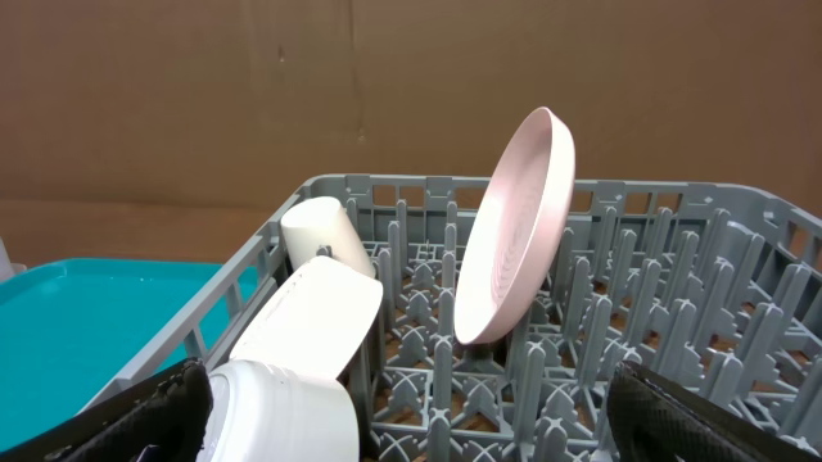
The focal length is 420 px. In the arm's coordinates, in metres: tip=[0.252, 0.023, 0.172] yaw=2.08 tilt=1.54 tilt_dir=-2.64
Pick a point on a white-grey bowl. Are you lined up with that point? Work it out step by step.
White-grey bowl: at (278, 411)
Where the gripper would land if lowered straight down: below the image
Offset right in the image: about -0.049 m
Offset up in the image: about 0.040 m
Image right, in the arm's axes = (cos(yaw), sin(yaw)) = (cos(2.08), sin(2.08)) = (-0.487, 0.873)
Image up, in the arm's axes = (-sin(yaw), cos(yaw)) = (-0.873, -0.487)
Move = offset right * image right + offset up * image up = -0.049 * (-0.487, 0.873) + 0.040 * (-0.873, -0.487) = (-0.011, -0.062) m
New position = tip + move = (0.252, 0.023) + (-0.011, -0.062) = (0.241, -0.039) m
Length of the move = sqrt((-0.011)^2 + (-0.062)^2) = 0.063 m
Lined up (within 0.02 m)? 0.063 >= 0.02, so no
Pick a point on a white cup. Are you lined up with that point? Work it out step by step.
White cup: at (326, 231)
Where the gripper would land if lowered straight down: below the image
Offset right in the image: about -0.072 m
Offset up in the image: about 0.260 m
Image right, in the arm's axes = (cos(yaw), sin(yaw)) = (cos(2.08), sin(2.08)) = (-0.487, 0.873)
Image up, in the arm's axes = (-sin(yaw), cos(yaw)) = (-0.873, -0.487)
Move = offset right * image right + offset up * image up = -0.072 * (-0.487, 0.873) + 0.260 * (-0.873, -0.487) = (-0.192, -0.189) m
New position = tip + move = (0.252, 0.023) + (-0.192, -0.189) = (0.060, -0.166) m
Length of the move = sqrt((-0.192)^2 + (-0.189)^2) = 0.269 m
Lined up (within 0.02 m)? 0.269 >= 0.02, so no
